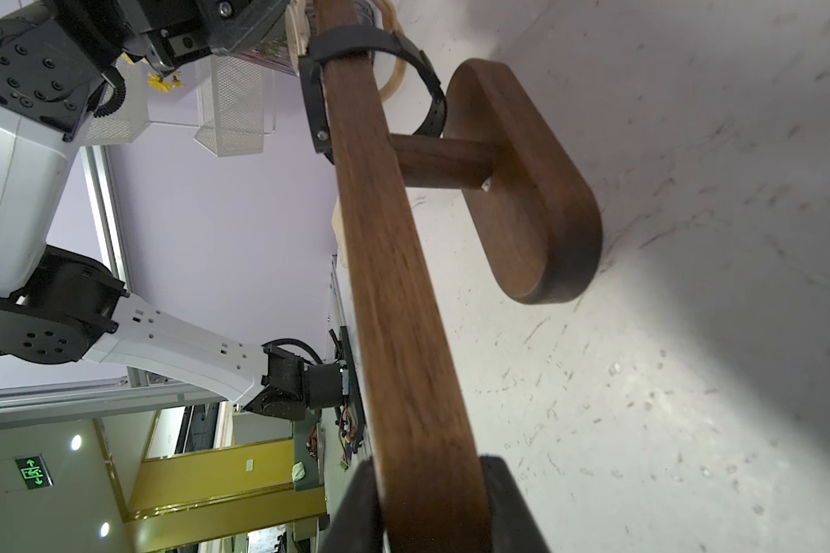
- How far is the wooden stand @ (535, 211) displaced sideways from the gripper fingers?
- Right: 3.7 cm
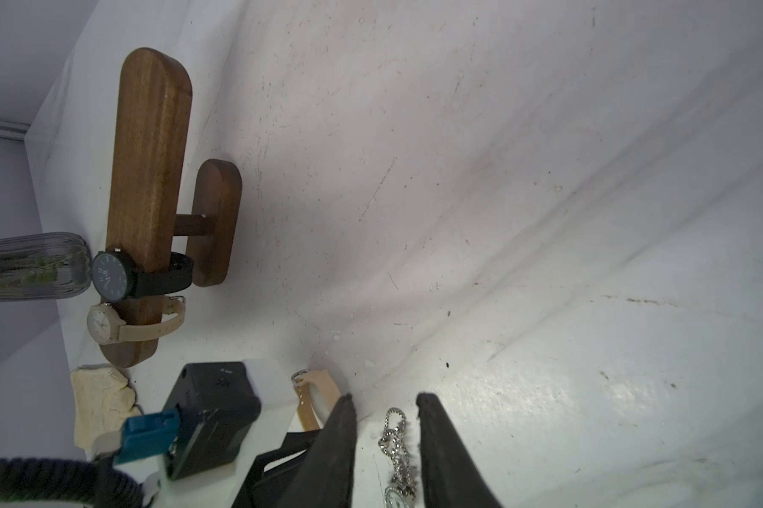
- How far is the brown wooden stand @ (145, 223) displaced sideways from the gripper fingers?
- Left: 19.5 cm
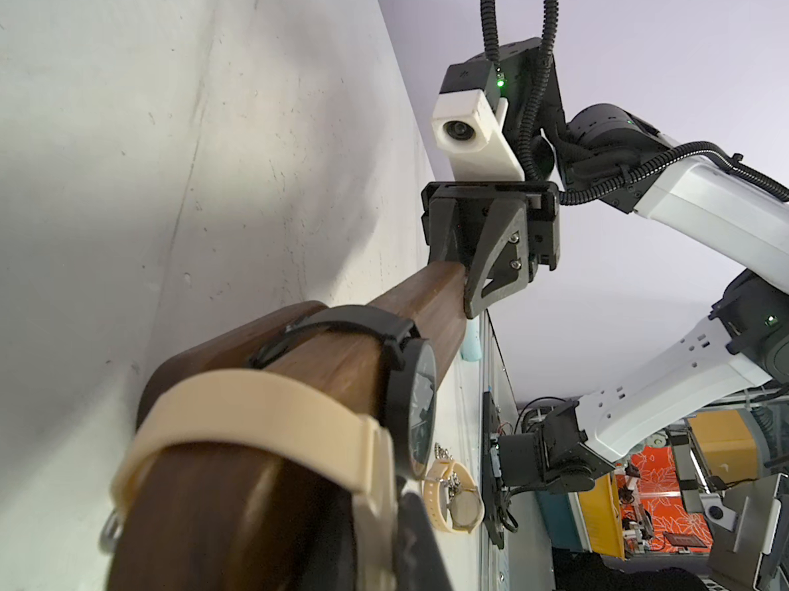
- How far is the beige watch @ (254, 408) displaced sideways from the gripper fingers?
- Left: 2.2 cm
